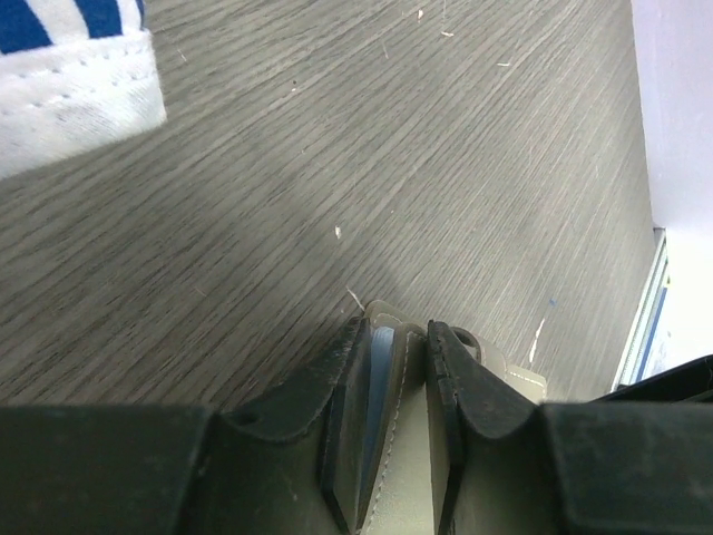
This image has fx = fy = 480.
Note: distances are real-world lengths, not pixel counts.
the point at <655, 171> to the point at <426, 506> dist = 0.458 m
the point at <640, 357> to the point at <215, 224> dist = 0.465 m
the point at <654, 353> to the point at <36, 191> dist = 0.553 m
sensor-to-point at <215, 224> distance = 0.117 m
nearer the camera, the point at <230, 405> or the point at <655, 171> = the point at <230, 405>
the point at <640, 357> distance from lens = 0.448 m
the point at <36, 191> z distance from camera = 0.091 m
